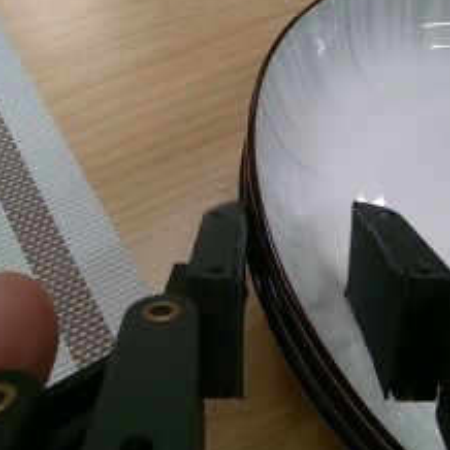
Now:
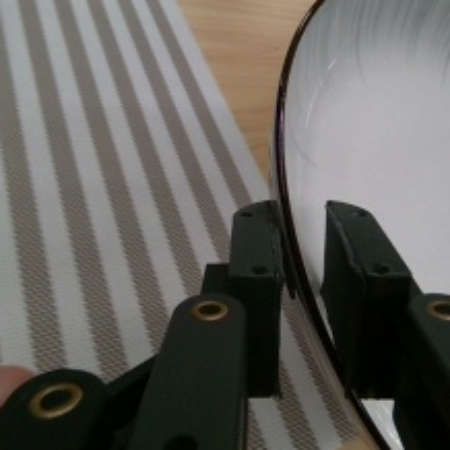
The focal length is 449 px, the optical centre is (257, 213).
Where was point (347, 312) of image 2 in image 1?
on the gripper
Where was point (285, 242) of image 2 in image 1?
on the gripper
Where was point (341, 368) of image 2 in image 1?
on the gripper
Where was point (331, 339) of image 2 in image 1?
on the gripper
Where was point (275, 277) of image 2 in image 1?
on the gripper
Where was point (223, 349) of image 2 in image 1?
on the gripper
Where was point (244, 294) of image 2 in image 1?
on the gripper
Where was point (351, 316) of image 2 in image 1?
on the gripper
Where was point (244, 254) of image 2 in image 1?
on the gripper
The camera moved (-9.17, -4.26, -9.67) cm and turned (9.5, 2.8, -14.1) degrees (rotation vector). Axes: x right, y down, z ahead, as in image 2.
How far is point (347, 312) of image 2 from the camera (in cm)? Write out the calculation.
In image 1: it moves with the camera, so can't triangulate
Estimated depth ≈ 7.9 cm
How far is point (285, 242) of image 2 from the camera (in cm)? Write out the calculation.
In image 1: it moves with the camera, so can't triangulate
Estimated depth ≈ 8.9 cm
